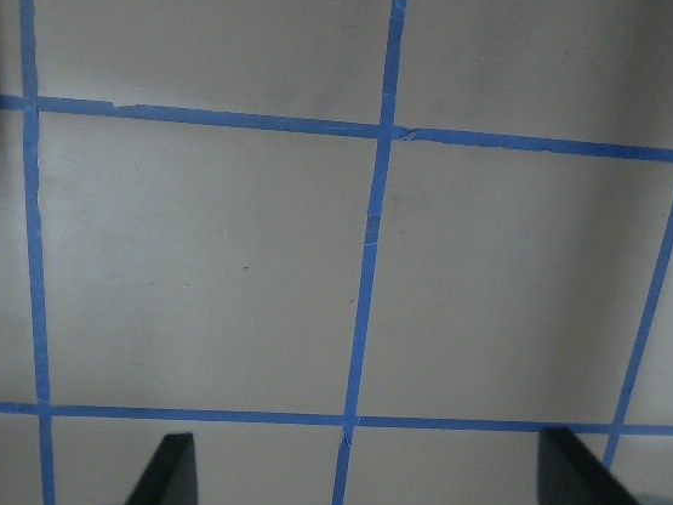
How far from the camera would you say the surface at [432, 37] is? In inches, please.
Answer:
Roughly 15 inches from the viewpoint.
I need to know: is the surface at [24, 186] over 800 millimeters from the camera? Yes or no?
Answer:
No.
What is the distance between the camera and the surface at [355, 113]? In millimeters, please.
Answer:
400 millimeters, roughly.
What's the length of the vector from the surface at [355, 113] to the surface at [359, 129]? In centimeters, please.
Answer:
Around 1 centimeter, point to point.
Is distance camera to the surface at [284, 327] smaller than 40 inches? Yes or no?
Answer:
Yes.
